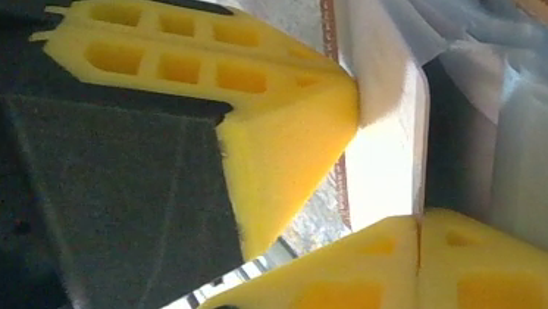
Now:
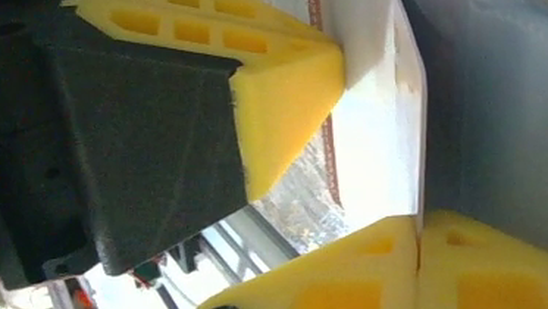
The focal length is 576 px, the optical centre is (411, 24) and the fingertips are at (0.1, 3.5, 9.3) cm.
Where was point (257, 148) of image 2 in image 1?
[252, 203]
